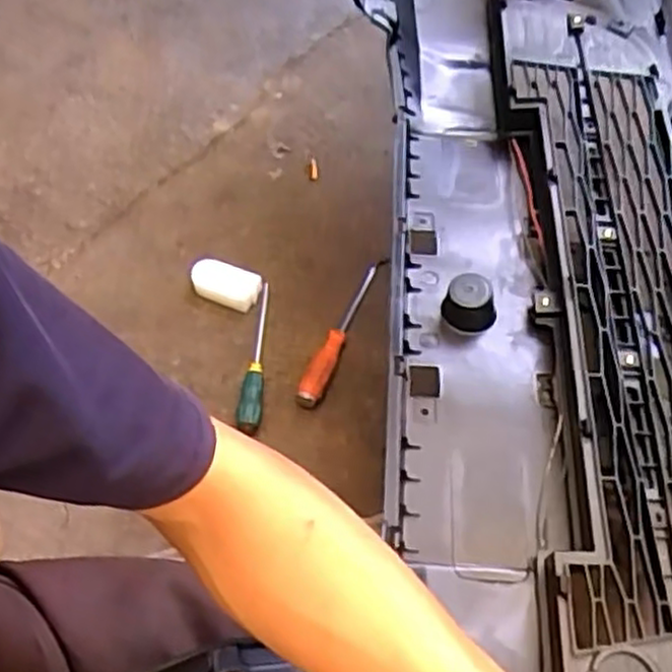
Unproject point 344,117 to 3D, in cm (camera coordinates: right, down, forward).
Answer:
(1.5, -38.7, 134.1)

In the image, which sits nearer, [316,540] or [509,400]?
[316,540]

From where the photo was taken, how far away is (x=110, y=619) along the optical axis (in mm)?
488

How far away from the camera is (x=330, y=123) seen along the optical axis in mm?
1329

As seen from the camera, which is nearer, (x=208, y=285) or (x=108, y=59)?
(x=208, y=285)

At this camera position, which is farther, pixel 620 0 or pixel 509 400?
pixel 620 0

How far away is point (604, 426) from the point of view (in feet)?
2.226

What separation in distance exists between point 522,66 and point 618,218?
24.7 cm

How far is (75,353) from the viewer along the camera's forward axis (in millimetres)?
292

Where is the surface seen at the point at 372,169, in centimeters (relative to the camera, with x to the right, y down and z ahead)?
(6.2, -28.6, 129.5)

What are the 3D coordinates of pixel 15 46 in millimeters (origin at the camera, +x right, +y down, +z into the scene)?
(-503, -455, 1190)

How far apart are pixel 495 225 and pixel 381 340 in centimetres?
26.7

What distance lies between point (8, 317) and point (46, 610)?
291 millimetres

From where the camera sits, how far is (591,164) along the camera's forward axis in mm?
803

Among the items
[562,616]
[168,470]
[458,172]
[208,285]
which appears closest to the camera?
[168,470]

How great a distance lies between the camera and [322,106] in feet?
4.364

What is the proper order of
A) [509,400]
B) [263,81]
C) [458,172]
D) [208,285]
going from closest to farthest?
[509,400] → [458,172] → [208,285] → [263,81]

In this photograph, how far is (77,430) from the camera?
0.284 m

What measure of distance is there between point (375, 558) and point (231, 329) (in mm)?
741

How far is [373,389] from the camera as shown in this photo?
3.261 feet

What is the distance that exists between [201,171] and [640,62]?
0.678 m

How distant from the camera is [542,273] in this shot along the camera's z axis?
0.776m

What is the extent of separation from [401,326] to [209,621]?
1.064 ft
